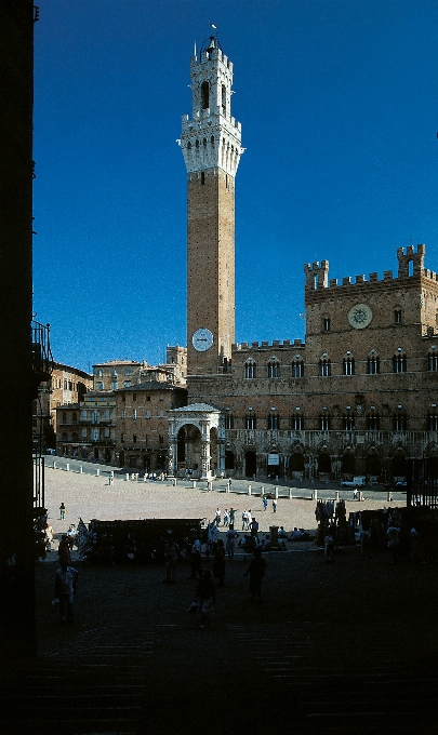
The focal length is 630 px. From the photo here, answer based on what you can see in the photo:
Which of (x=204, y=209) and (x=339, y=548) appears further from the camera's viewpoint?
(x=204, y=209)

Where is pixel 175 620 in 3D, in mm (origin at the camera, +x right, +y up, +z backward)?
(-788, -4621, -11477)

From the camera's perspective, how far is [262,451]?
163 feet

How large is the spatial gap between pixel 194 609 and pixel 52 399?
58.3 m

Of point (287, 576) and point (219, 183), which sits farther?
point (219, 183)

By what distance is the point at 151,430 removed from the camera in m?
56.2

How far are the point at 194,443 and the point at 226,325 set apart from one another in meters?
10.3

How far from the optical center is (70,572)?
37.6ft

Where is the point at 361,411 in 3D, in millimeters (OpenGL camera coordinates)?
(10235, -3140, -45156)

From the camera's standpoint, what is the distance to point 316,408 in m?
47.7

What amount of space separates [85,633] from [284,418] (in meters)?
39.9

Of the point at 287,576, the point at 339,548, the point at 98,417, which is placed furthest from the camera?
the point at 98,417

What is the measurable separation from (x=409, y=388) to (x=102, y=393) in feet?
106

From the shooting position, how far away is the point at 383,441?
4378 cm

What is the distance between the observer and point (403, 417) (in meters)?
43.2

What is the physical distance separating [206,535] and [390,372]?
27.4m

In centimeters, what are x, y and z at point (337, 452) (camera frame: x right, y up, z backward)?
(869, -620, -4600)

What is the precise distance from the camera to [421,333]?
43281 mm

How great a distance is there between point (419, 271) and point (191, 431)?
22.0m

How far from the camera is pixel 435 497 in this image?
67.8 feet

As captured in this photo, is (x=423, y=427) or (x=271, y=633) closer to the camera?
(x=271, y=633)

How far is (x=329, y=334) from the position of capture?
47.7 metres

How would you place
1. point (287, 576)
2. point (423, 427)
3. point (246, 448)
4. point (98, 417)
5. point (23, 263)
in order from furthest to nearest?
point (98, 417), point (246, 448), point (423, 427), point (287, 576), point (23, 263)
